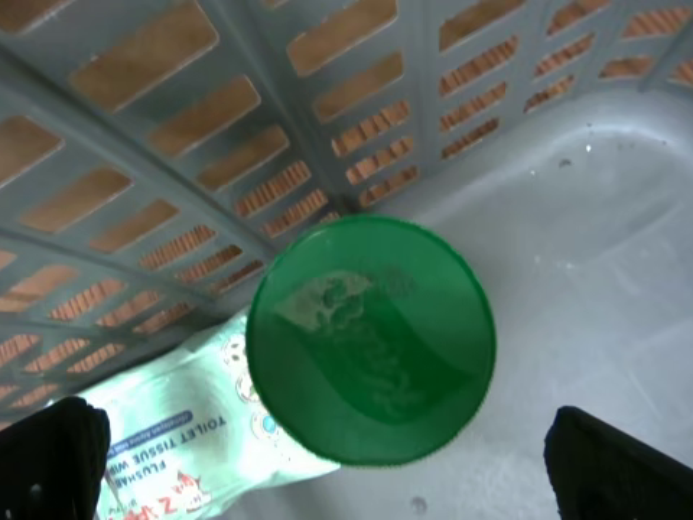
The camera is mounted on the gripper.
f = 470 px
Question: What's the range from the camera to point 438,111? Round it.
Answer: Roughly 0.15 m.

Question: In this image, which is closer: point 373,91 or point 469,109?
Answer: Point 373,91.

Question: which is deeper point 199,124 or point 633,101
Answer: Point 633,101.

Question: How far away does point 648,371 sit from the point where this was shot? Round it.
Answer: Roughly 0.19 m.

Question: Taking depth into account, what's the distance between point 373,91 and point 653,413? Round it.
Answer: Roughly 0.16 m.

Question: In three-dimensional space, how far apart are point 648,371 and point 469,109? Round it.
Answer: Roughly 0.12 m.

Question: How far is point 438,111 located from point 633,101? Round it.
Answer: Roughly 0.09 m.

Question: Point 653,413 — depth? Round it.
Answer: Roughly 0.19 m.

